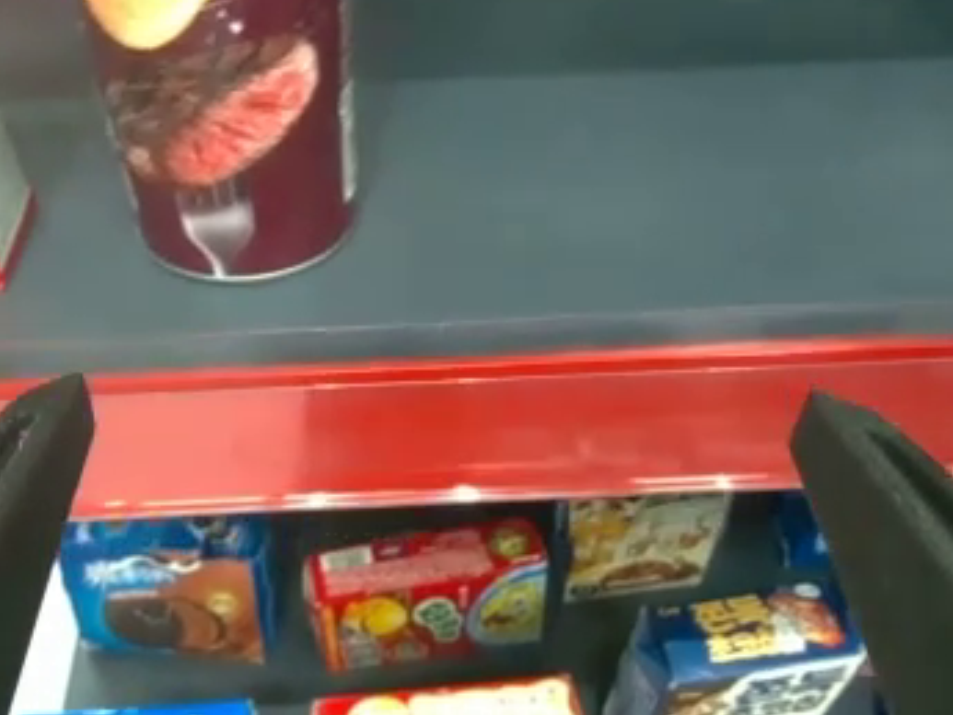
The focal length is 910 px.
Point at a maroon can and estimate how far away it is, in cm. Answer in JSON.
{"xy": [219, 31], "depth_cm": 19.5}
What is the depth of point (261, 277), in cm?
24.2
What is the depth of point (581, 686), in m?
0.550
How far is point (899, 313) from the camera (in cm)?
22.9
